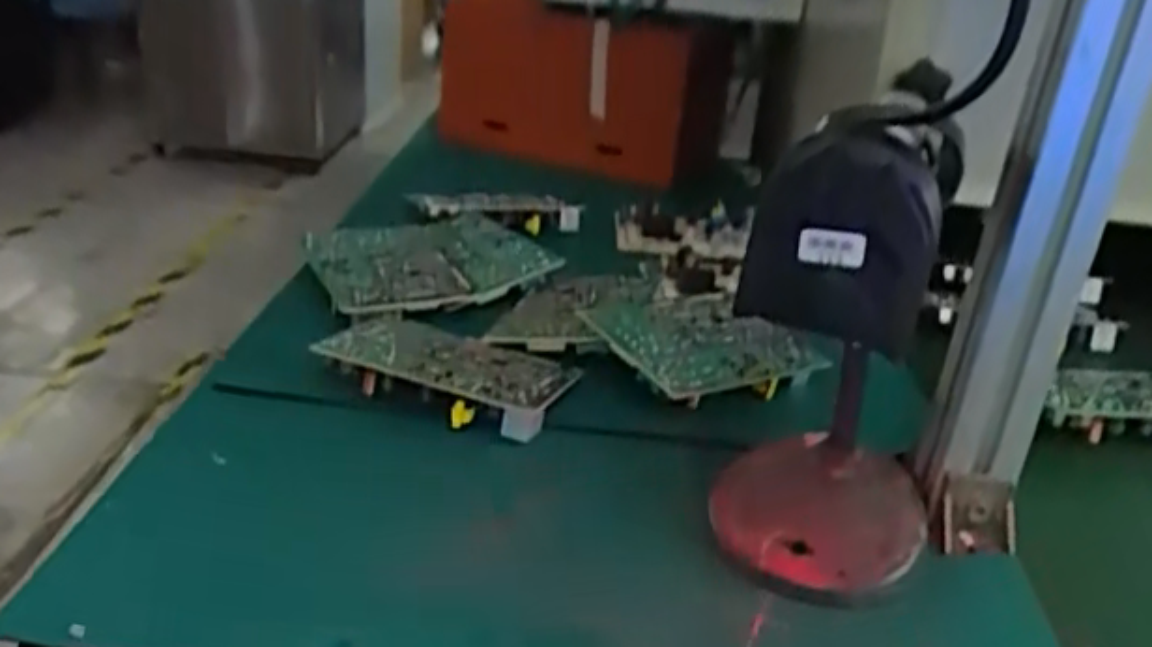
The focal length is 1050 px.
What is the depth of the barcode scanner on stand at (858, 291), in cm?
49.1
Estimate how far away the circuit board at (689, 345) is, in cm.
68.4
